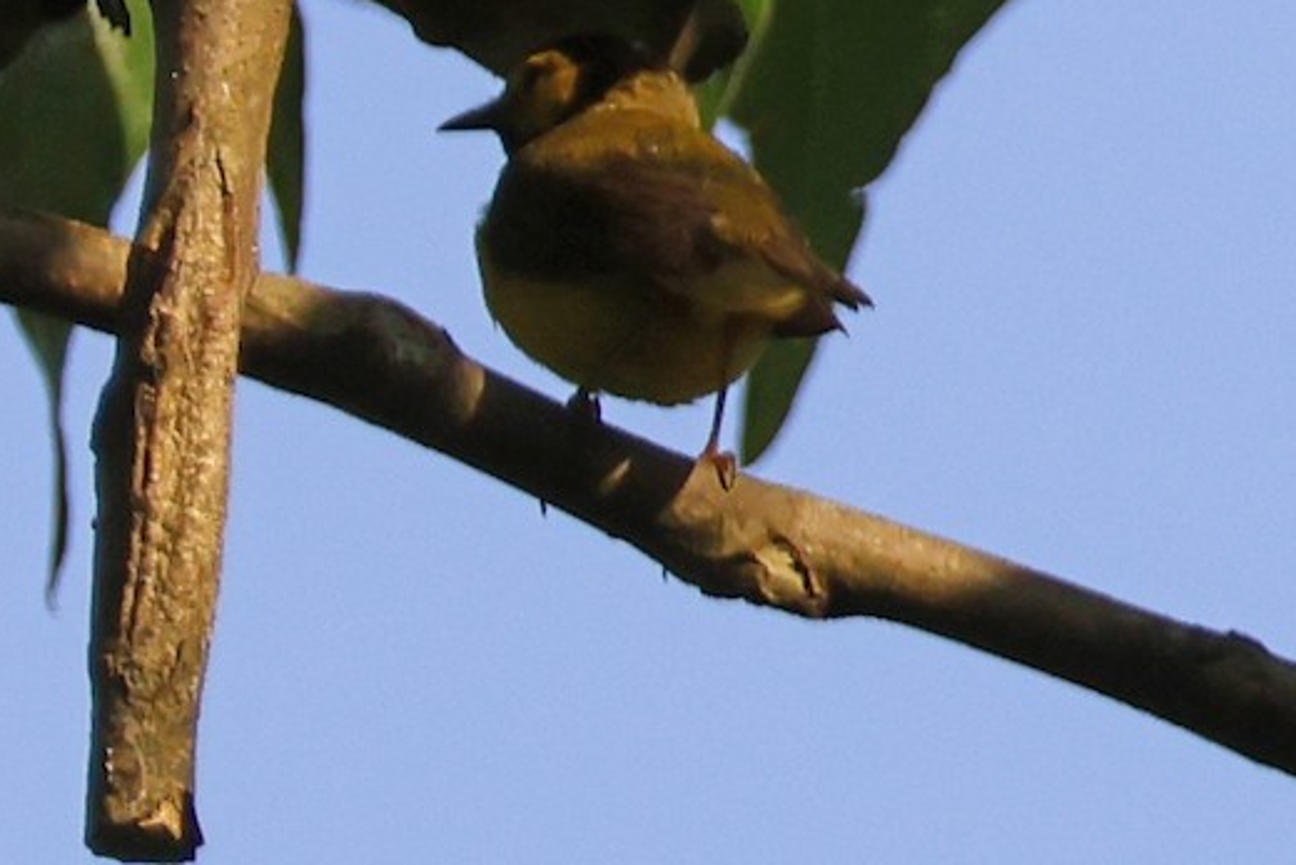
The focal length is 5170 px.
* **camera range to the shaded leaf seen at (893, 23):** 113.9 centimetres
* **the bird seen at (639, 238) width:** 5.8 centimetres
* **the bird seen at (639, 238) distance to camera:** 101.2 centimetres
